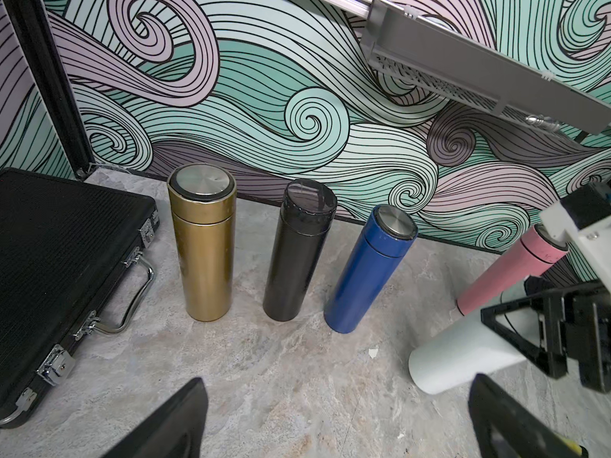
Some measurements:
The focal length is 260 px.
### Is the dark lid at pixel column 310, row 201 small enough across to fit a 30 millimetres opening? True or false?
False.

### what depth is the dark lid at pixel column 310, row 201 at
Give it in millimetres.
294 millimetres.

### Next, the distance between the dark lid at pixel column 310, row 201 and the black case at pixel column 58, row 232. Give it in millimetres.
349 millimetres.

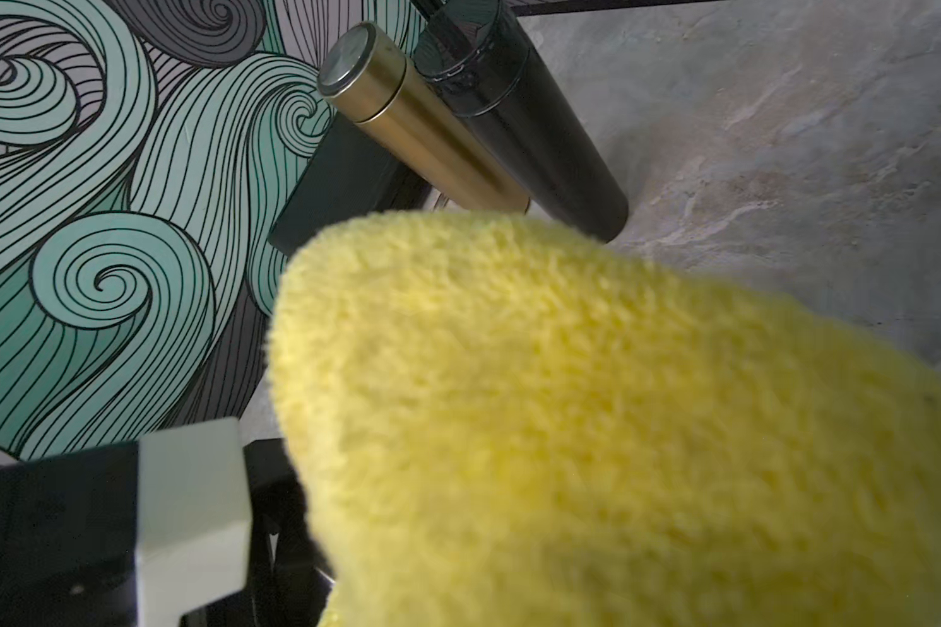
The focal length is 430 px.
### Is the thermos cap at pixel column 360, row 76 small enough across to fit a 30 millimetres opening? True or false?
False.

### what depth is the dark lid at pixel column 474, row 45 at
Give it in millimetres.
228 millimetres.

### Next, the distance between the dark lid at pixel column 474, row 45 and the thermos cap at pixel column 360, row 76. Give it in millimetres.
110 millimetres.

